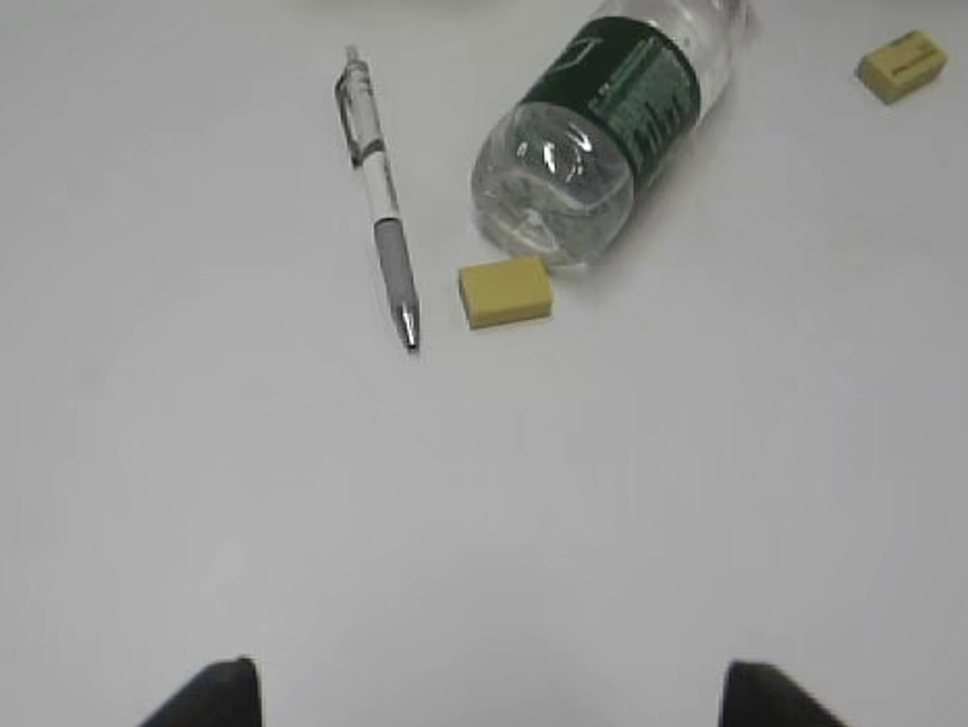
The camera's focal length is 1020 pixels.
**Give an estimate of the overall length of the yellow eraser at column 499, row 291.
[1] 3.3 cm [2] 1.9 cm**
1

**What is the distance between the camera and the pen?
[1] 11.5 cm [2] 41.5 cm [3] 21.8 cm [4] 6.0 cm**
2

**width of the yellow eraser at column 499, row 291?
[1] 2.3 cm [2] 1.1 cm [3] 4.8 cm [4] 10.2 cm**
1

**Where along the depth axis is the bottle, counting from the camera?
[1] 55.6 cm [2] 35.8 cm**
2

